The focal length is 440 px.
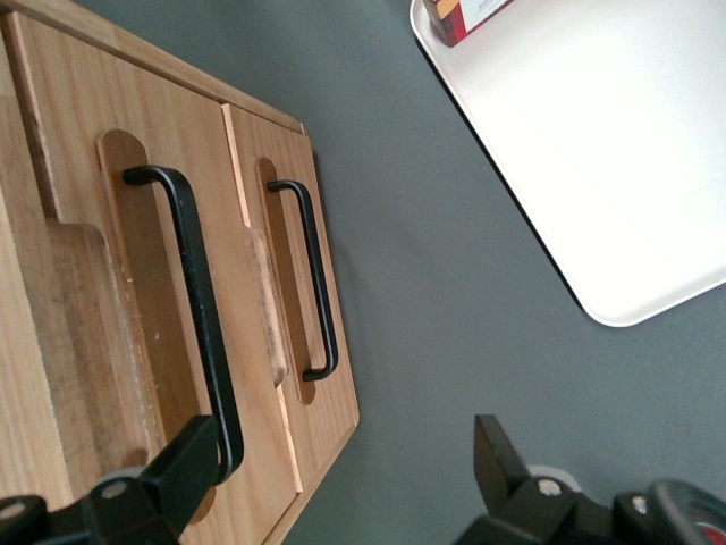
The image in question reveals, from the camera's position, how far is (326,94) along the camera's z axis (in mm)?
468

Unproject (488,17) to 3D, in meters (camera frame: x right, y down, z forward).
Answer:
(0.112, -0.239, 0.406)

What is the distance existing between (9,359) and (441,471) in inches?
17.04

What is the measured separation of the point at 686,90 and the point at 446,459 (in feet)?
1.405

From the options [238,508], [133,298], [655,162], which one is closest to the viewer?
[133,298]

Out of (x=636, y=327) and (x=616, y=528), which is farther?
(x=636, y=327)

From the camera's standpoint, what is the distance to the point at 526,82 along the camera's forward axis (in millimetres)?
410

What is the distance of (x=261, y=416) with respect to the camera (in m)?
0.313

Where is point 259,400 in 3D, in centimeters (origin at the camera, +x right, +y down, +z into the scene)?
(-7.8, 9.1, 31.3)

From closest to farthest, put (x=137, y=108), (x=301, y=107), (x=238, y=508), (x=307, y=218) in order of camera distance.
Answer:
(x=137, y=108) → (x=238, y=508) → (x=307, y=218) → (x=301, y=107)

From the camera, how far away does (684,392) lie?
411 mm

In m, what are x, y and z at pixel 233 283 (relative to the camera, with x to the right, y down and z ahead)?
(-0.094, 0.007, 0.303)

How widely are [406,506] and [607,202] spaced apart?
15.65 inches

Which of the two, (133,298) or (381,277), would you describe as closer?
(133,298)

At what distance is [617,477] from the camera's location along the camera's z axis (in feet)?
1.437

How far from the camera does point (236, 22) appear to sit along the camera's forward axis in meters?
0.484

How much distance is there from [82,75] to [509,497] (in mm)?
249

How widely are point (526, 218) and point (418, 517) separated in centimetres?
36.1

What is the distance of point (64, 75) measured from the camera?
0.199m

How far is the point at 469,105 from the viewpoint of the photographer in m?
0.427

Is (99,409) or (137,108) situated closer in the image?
(99,409)

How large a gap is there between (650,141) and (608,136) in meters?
0.035

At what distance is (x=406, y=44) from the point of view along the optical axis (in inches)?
17.24
